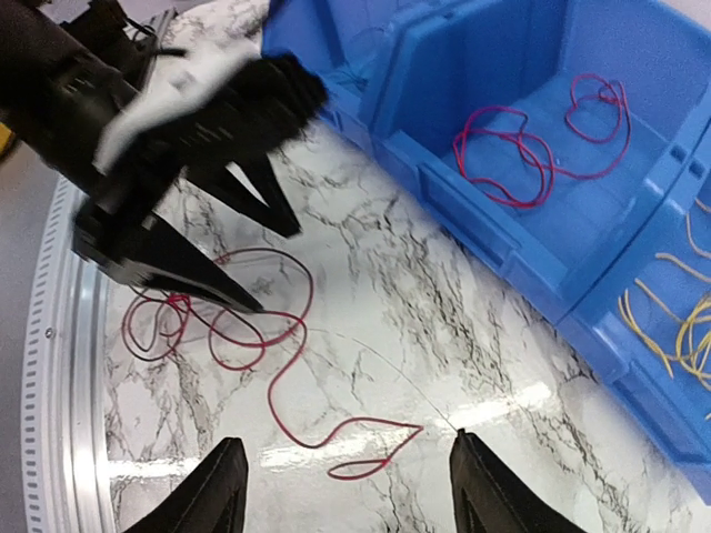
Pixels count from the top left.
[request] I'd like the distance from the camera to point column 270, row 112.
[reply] 9.8 cm.
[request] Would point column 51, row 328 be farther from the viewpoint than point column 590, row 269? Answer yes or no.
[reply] Yes.
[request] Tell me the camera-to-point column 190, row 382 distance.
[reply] 23.5 cm.
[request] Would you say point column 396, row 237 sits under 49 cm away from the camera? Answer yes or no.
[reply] Yes.
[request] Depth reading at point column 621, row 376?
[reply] 14.6 cm.
